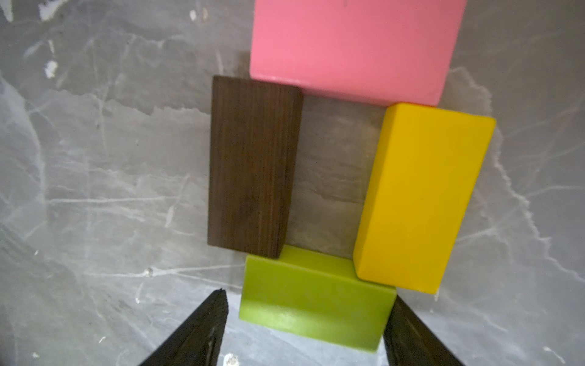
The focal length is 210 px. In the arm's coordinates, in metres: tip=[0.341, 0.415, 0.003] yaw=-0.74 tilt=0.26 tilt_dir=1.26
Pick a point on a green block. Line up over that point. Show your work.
Green block: at (313, 304)
Spot straight below the gripper: (300, 301)
Gap right in the image ≈ 0.006 m
Gap up in the image ≈ 0.012 m
Image right, in the arm's axes = (cos(yaw), sin(yaw)) = (cos(-0.74), sin(-0.74)) = (0.738, -0.674)
Image up, in the arm's axes = (-sin(yaw), cos(yaw)) = (0.674, 0.738)
Move = gap right × image right + gap up × image up = 0.006 × (0.738, -0.674) + 0.012 × (0.674, 0.738) = (0.013, 0.005) m
New position = tip + move = (0.341, 0.415) + (0.013, 0.005) = (0.354, 0.420) m
Distance to move = √(0.013² + 0.005²) = 0.014 m
Lined up before moving (within 0.02 m)? 0.014 < 0.02, so yes
